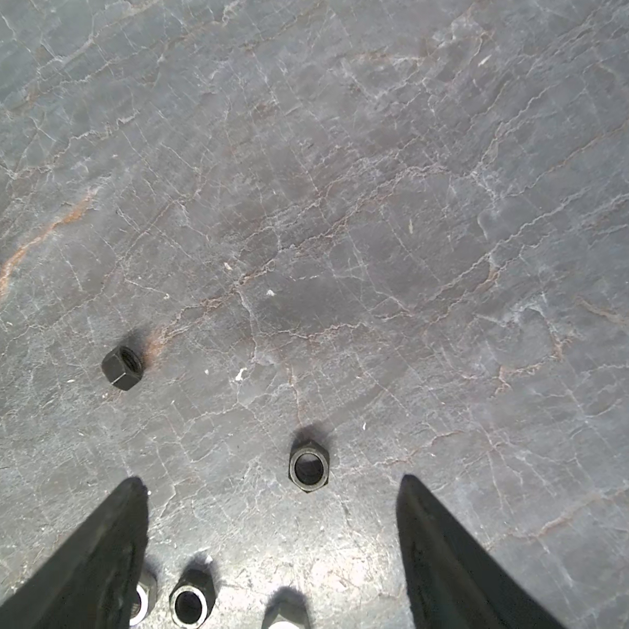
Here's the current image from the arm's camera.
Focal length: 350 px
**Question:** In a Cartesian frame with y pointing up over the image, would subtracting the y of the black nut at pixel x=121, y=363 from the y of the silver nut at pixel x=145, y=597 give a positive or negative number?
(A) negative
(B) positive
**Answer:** A

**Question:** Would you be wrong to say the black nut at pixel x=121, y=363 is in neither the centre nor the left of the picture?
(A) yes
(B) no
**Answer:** A

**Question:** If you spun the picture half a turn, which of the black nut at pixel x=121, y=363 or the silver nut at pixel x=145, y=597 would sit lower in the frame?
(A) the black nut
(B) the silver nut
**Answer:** A

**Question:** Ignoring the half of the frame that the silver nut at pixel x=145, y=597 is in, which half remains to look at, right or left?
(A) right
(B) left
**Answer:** A

